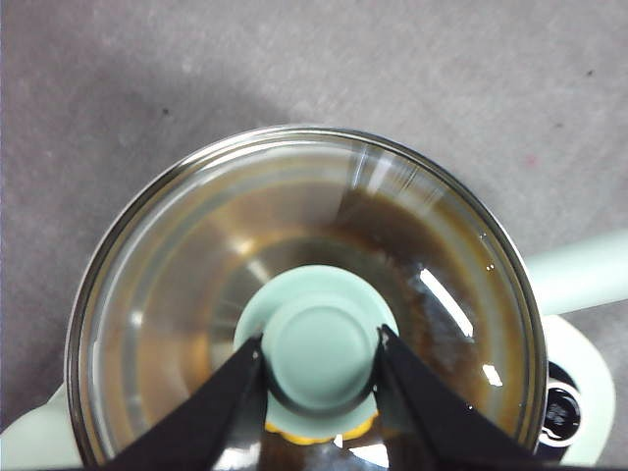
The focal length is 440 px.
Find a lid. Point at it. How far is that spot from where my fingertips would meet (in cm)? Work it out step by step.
Where the fingertips would meet: pixel (324, 343), depth ≈ 12.3 cm
Lid: pixel (265, 203), depth ≈ 15.8 cm
Ahead = object depth − fingertip depth = 15.8 − 12.3 = 3.5 cm
Right of the fingertips ≈ -2.1 cm
Down from the fingertips ≈ -4.1 cm
Total distance = √(ahead² + right² + down²) = √(3.5² + (-2.1)² + (-4.1)²) = 5.8 cm
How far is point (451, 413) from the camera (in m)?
0.08
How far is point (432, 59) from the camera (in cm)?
34.3
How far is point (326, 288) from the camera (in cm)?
11.9
